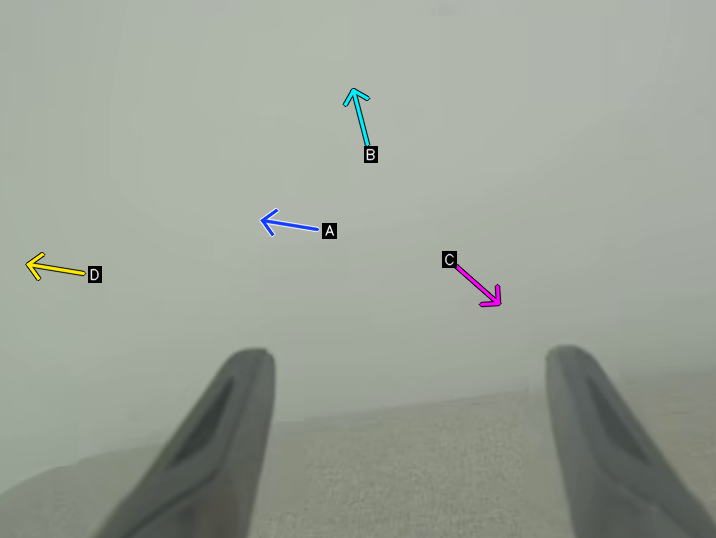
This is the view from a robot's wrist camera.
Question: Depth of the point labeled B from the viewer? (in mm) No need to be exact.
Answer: approximately 596mm

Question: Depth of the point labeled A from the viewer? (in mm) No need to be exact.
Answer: approximately 644mm

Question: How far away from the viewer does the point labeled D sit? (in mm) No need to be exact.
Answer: approximately 691mm

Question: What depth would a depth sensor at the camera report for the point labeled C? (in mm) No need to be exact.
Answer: approximately 639mm

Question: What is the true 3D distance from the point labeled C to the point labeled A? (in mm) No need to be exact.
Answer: approximately 231mm

